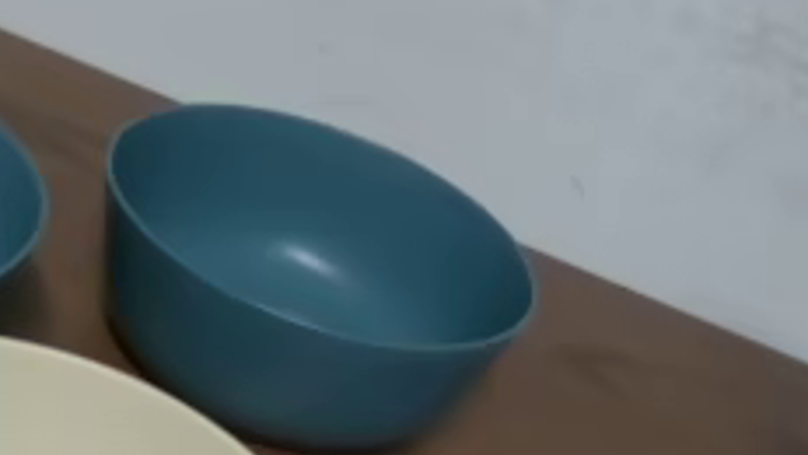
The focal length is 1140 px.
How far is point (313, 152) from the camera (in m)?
0.489
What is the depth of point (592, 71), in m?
0.561
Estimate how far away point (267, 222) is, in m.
0.496
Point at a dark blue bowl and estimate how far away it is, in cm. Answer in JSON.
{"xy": [320, 285], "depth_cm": 49.2}
